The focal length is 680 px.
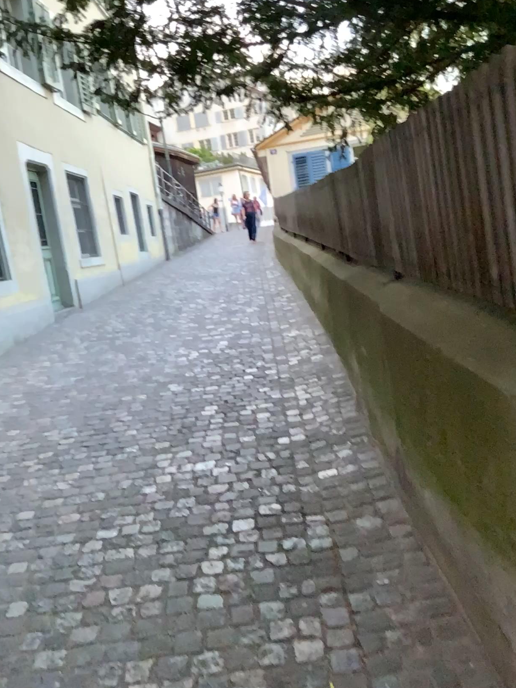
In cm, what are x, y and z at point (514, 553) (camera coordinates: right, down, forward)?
(60, 49, 159)

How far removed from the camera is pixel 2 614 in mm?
2488

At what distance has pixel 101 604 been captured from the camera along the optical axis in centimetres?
247

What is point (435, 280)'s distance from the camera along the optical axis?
2536 millimetres

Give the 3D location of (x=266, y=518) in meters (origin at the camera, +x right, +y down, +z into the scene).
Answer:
(0.04, 0.76, 2.97)

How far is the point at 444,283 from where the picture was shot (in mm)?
2413

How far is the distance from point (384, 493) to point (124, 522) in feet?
3.87

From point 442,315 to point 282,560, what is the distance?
113 cm

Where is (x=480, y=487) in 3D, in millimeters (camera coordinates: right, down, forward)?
(580, 374, 1780)

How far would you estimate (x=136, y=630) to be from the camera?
2299 millimetres

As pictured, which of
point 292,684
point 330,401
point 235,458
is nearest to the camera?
point 292,684

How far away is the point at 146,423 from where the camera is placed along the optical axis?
14.6ft

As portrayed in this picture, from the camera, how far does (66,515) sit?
3.21 meters

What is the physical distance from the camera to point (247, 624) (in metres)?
2.27

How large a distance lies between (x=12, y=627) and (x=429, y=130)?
219cm

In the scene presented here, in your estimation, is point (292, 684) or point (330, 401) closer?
point (292, 684)

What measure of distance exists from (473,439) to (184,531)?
1.57 m

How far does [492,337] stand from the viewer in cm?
182

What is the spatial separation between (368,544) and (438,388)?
886 millimetres

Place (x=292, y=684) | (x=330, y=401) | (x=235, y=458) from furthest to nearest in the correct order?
(x=330, y=401)
(x=235, y=458)
(x=292, y=684)

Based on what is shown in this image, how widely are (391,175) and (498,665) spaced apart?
6.09ft
